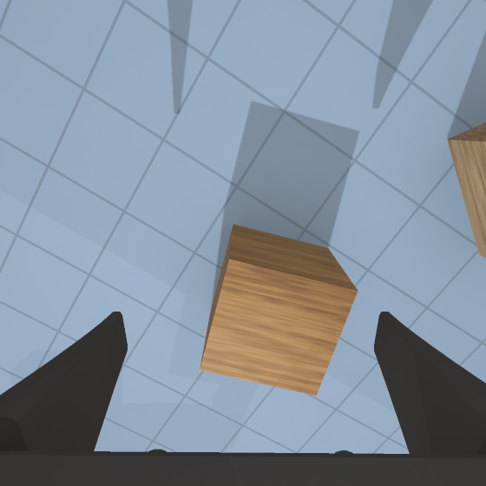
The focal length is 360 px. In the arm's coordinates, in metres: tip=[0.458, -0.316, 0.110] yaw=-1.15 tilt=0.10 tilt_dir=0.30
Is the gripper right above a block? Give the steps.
Block: at (276, 311)
Where the gripper would land: (249, 303)
Error right in the picture: about 0.012 m
Error up in the picture: about -0.004 m
Picture right, in the arm's axes = (cos(yaw), sin(yaw)) = (cos(-1.15), sin(-1.15)) = (0.408, -0.913)
Picture up, in the arm's axes = (-sin(yaw), cos(yaw)) = (0.913, 0.408)
Move = error right * picture right + error up * picture up = 0.012 * (0.408, -0.913) + (-0.004) * (0.913, 0.408) = (0.001, -0.013) m
Target = tip + move = (0.458, -0.316) + (0.001, -0.013) = (0.459, -0.329) m
Length of the move = sqrt(0.001^2 + (-0.013)^2) = 0.013 m
Lined up (within 0.02 m)? 0.013 < 0.02, so yes
